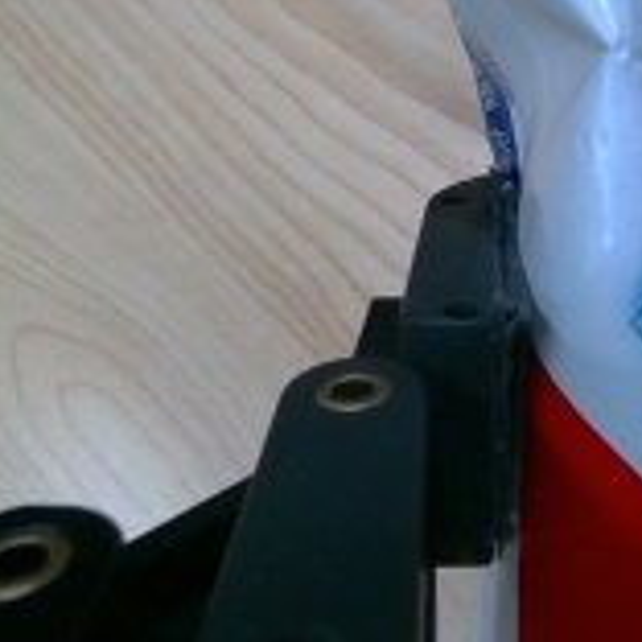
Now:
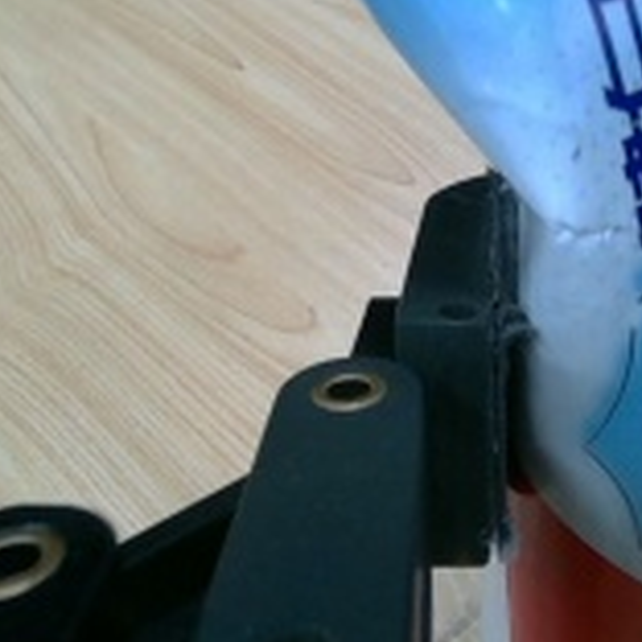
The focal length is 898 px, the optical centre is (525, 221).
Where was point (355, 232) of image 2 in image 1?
out of view
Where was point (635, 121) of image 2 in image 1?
moved
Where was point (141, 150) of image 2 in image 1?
out of view
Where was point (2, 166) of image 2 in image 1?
out of view
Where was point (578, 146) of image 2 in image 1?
moved
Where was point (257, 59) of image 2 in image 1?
out of view
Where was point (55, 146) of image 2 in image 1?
out of view
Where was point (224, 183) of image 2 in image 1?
out of view
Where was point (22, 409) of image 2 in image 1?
out of view
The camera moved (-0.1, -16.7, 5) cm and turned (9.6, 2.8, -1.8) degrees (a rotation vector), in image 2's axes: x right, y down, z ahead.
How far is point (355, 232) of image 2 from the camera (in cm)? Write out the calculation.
In image 1: out of view, so can't triangulate
Depth by eye ~ 31.6 cm
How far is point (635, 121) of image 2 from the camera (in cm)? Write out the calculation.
In image 1: it moved, so can't triangulate
Depth by eye ~ 7.8 cm
